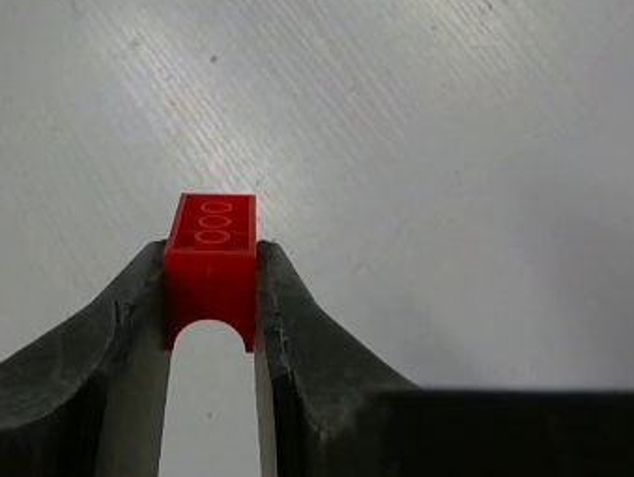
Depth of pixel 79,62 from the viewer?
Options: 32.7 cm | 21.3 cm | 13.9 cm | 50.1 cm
32.7 cm
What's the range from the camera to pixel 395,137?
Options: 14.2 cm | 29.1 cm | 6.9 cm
29.1 cm
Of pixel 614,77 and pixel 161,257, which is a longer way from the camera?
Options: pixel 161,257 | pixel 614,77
pixel 614,77
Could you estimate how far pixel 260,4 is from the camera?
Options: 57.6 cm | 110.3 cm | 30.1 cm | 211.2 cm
30.1 cm
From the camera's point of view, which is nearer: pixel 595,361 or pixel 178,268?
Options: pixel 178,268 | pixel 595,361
pixel 178,268
